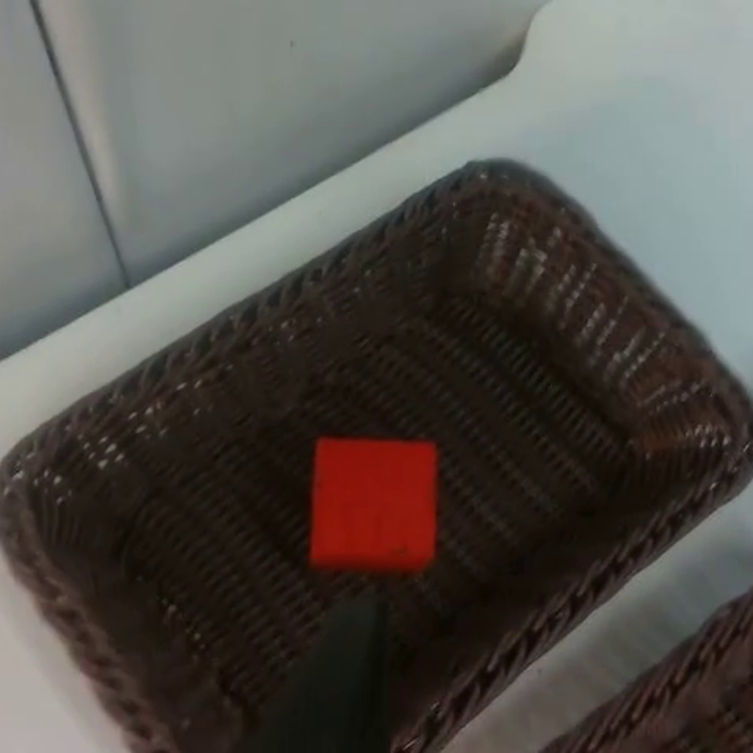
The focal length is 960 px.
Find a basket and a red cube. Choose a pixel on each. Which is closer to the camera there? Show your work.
Basket: at (479, 325), depth ≈ 47.9 cm
Red cube: at (375, 485), depth ≈ 38.9 cm
Compare the depths: 38.9 < 47.9
Closer to the camera: red cube
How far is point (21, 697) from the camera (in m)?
0.412
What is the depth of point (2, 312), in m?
0.477
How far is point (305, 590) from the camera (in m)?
0.423
